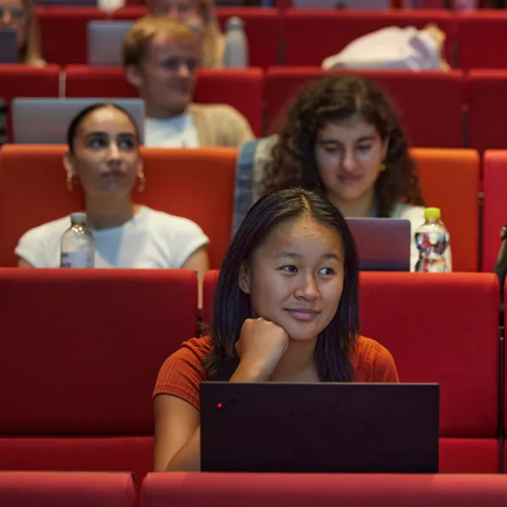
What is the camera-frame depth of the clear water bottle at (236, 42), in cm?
792.0
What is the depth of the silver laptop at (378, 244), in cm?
605.9
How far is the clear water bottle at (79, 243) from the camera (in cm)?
649.8
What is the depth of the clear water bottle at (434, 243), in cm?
650.7
